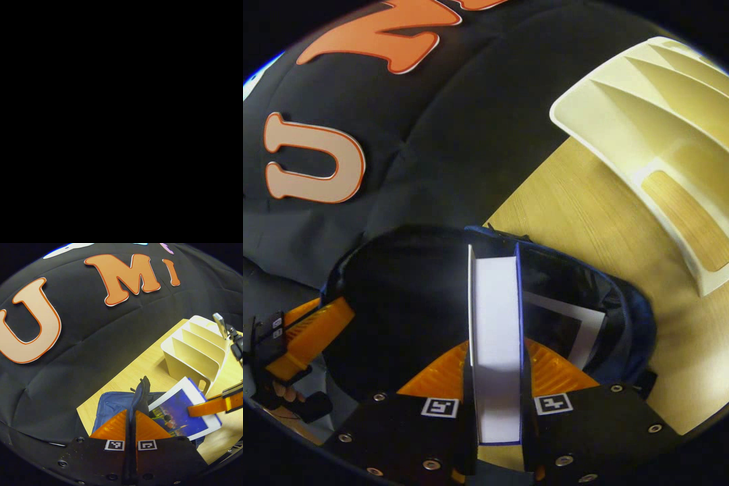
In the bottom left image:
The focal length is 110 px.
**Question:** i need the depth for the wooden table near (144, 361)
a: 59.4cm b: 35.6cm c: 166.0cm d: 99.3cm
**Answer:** a

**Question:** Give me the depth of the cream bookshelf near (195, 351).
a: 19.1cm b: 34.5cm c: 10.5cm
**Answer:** b

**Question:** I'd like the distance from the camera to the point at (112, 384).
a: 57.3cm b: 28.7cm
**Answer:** a

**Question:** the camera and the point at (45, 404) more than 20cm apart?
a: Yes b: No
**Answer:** a

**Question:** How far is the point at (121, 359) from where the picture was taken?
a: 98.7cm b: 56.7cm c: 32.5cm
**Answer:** b

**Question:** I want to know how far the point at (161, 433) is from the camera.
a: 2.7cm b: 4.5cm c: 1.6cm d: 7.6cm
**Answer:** d

